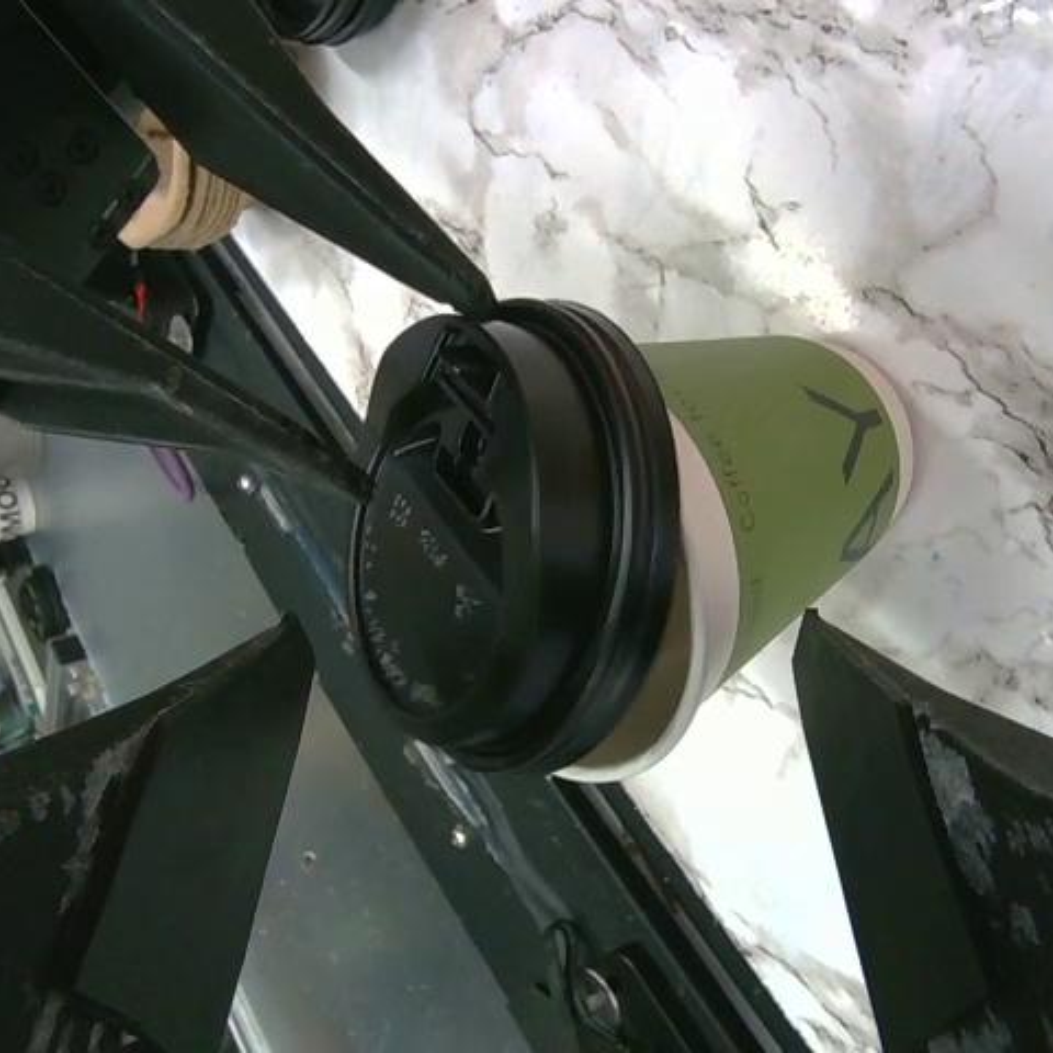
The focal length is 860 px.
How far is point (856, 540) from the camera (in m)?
0.193
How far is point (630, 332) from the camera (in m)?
0.283
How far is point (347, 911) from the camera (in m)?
0.526
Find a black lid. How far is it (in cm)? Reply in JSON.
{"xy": [518, 536], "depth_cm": 12.8}
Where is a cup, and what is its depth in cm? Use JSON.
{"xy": [602, 516], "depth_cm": 13.0}
